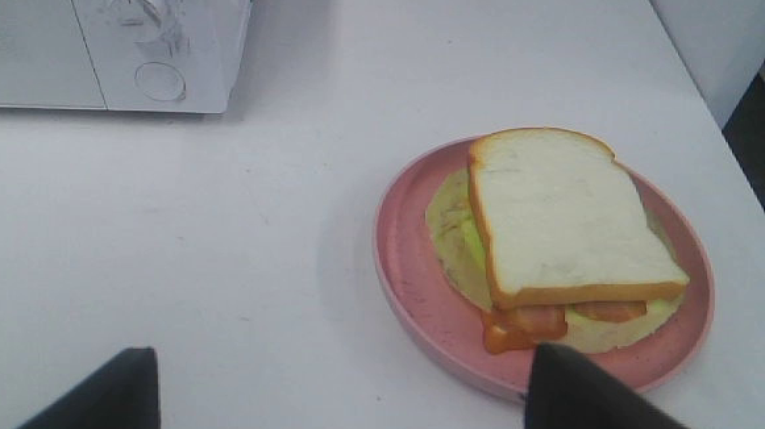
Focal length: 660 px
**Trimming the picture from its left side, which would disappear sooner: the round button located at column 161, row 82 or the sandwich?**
the round button

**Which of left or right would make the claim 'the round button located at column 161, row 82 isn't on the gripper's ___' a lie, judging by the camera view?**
left

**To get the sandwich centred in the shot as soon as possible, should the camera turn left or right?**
right

